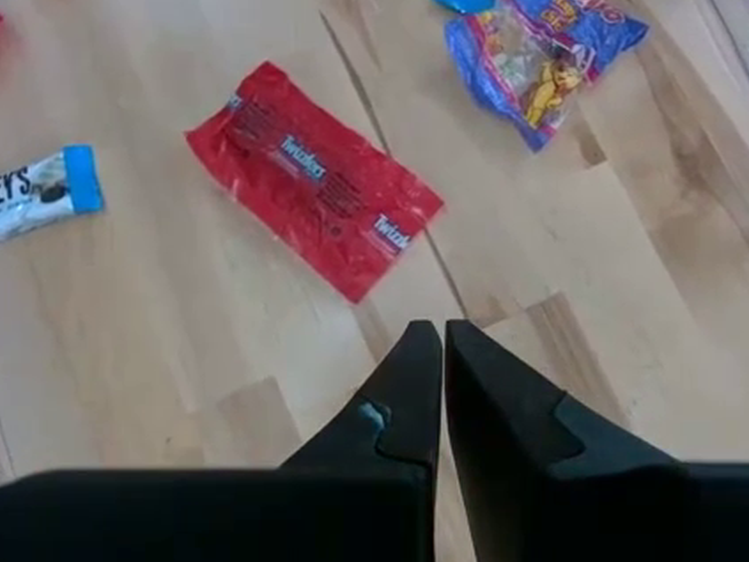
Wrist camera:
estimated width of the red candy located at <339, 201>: 57 mm
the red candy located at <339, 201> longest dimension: 108 mm
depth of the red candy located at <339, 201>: 258 mm
